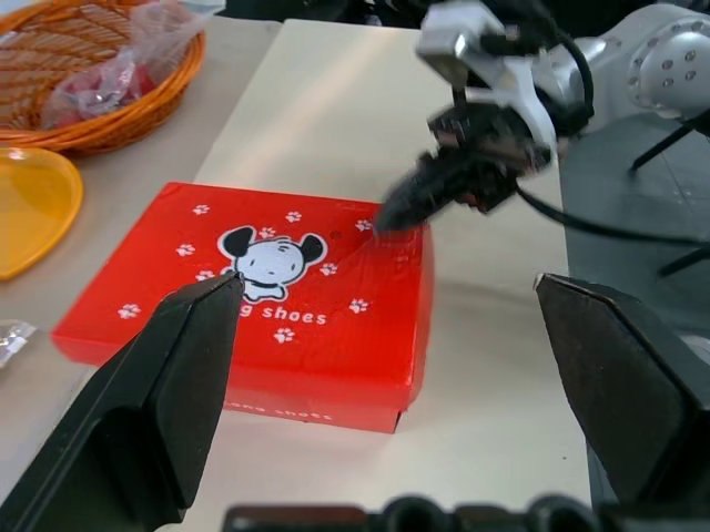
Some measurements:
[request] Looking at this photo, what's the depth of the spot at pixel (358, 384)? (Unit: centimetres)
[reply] About 22.7 centimetres.
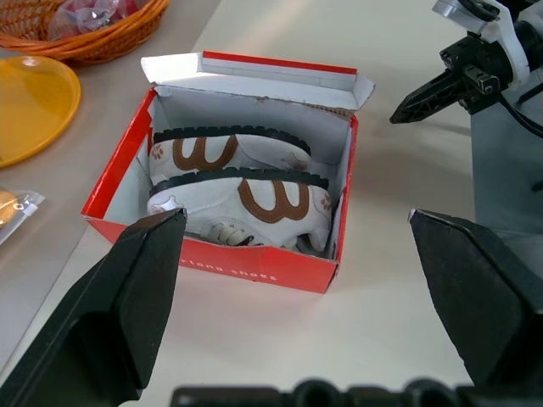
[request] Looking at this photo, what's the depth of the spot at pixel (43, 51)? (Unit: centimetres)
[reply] About 37.6 centimetres.
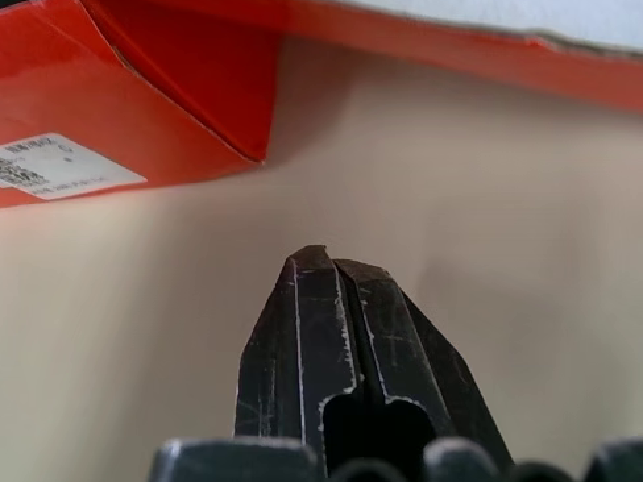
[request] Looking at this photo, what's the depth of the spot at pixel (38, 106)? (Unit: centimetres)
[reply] About 11.5 centimetres.
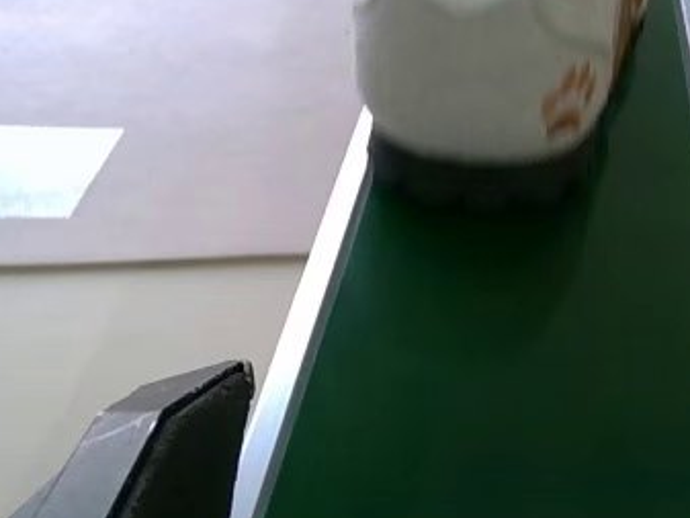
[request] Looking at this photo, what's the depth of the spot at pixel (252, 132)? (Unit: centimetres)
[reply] About 33.4 centimetres.
